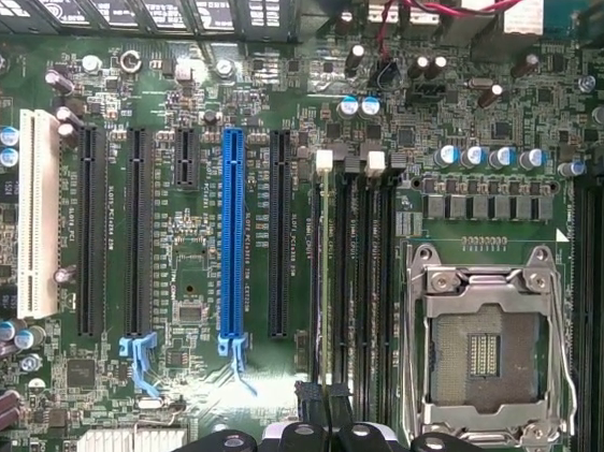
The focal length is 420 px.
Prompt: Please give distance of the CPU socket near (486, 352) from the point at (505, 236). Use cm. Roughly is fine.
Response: 6 centimeters

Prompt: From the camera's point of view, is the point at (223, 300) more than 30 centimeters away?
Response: no

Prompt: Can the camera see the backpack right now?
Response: no

